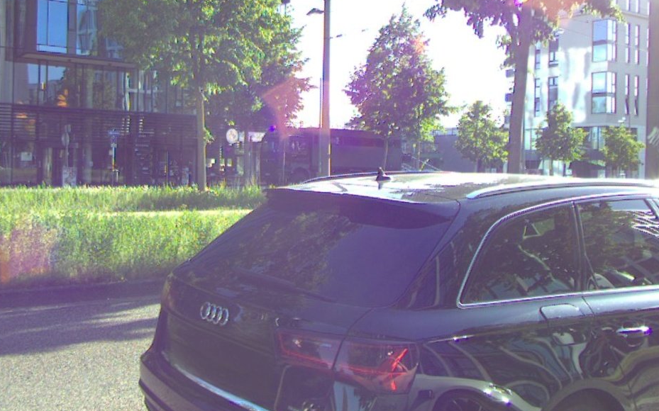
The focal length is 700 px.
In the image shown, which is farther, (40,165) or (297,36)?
(40,165)

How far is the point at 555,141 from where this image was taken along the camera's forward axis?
55.0m

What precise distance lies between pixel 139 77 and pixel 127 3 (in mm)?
31231

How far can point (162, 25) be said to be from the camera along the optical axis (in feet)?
62.0

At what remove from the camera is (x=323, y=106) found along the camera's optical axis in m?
25.2

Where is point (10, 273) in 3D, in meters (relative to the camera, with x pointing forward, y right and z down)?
(6.73, -3.23, 0.68)

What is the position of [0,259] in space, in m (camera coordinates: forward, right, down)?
(6.86, -3.41, 0.56)

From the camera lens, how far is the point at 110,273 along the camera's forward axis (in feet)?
23.9

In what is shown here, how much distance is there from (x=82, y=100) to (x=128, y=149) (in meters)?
12.9

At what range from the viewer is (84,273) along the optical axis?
7168 millimetres

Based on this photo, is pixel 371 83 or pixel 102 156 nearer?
pixel 371 83

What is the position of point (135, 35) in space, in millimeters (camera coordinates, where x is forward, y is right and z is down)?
(18831, -5409, -4592)

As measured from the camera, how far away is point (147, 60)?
19516mm

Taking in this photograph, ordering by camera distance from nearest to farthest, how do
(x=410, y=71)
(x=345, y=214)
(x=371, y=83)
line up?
(x=345, y=214), (x=410, y=71), (x=371, y=83)

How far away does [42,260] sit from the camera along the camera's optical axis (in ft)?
23.8

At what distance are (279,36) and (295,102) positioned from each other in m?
3.84

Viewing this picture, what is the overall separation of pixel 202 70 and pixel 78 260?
48.2 feet

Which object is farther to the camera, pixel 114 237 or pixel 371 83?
pixel 371 83

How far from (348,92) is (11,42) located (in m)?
21.5

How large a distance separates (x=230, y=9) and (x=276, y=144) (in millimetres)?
19577

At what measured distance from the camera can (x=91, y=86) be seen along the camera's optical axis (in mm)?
44713

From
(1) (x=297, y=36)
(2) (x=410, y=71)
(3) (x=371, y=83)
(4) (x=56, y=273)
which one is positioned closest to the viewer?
(4) (x=56, y=273)

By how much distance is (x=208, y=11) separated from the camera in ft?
73.4
